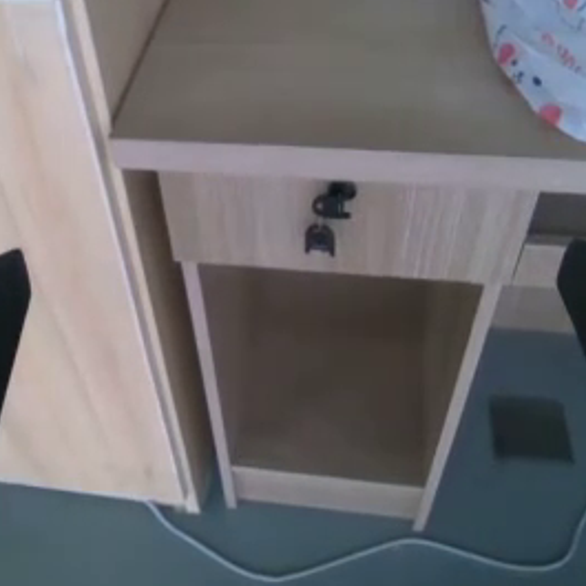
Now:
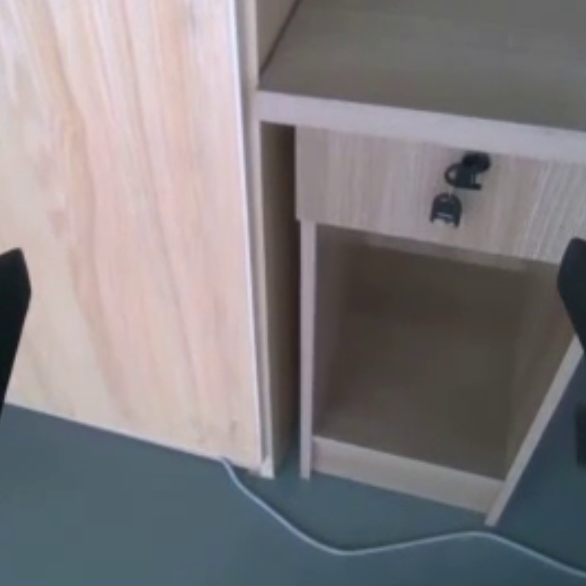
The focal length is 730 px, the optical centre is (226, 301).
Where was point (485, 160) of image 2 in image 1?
[351, 188]
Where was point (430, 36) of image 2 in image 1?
[284, 65]
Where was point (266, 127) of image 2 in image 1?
[128, 174]
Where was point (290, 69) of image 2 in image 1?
[144, 112]
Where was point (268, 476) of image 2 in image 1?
[194, 511]
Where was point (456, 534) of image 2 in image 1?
[386, 544]
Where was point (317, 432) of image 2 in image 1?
[235, 462]
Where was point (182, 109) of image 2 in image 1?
[37, 163]
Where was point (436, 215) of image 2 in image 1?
[311, 246]
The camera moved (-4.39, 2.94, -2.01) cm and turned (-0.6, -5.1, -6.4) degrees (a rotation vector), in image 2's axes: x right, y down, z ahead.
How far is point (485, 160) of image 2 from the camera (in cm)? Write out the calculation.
In image 1: (351, 188)
Lens distortion: small
Without the rotation = (351, 188) rotated by (0.6, 5.1, 6.4) degrees = (432, 196)
Disparity in x = 432 − 485 = -53 px
Pixels from centre = 432 − 226 = 206 px
Depth = (focal length × move right − pixels from centre × move ahead) ÷ disparity = (730 × (-4.39) − 206 × (-2.01)) ÷ (-53) = (-3204.7 − (-414.06)) ÷ (-53) = -2790.64 ÷ (-53) = 52.7 cm
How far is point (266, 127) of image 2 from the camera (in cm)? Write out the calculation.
In image 1: (128, 174)
Lens distortion: small
Without the rotation = (128, 174) rotated by (0.6, 5.1, 6.4) degrees = (208, 161)
Disparity in x = 208 − 266 = -58 px
Pixels from centre = 208 − 226 = -18 px
Depth = (focal length × move right − pixels from centre × move ahead) ÷ disparity = (730 × (-4.39) − (-18) × (-2.01)) ÷ (-58) = (-3204.7 − 36.18) ÷ (-58) = -3240.88 ÷ (-58) = 55.9 cm
